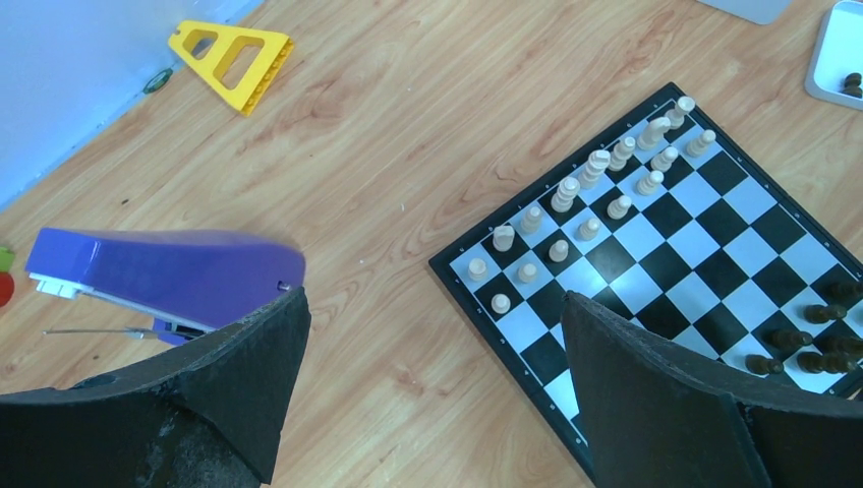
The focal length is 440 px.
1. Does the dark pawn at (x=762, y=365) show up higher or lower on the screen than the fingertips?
lower
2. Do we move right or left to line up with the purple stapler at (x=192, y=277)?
left
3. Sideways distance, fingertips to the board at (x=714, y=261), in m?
0.231 m right
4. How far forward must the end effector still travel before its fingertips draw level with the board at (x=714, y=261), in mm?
around 141 mm
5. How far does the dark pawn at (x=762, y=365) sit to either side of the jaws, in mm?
251 mm right
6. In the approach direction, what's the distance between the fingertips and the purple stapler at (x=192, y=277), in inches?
around 3.3 in
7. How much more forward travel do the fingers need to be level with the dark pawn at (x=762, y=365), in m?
around 0.061 m
